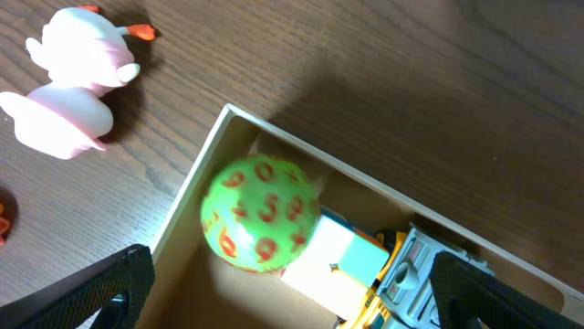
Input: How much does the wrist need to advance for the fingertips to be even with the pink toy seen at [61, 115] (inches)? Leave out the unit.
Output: 4.4
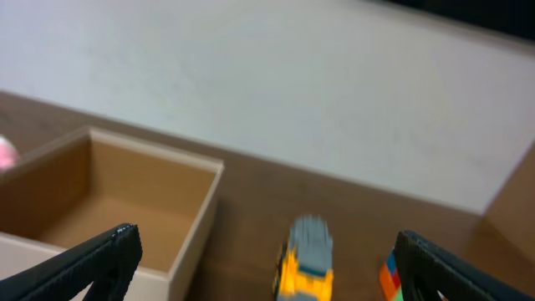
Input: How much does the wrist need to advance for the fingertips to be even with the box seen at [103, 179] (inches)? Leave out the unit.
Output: 9.9
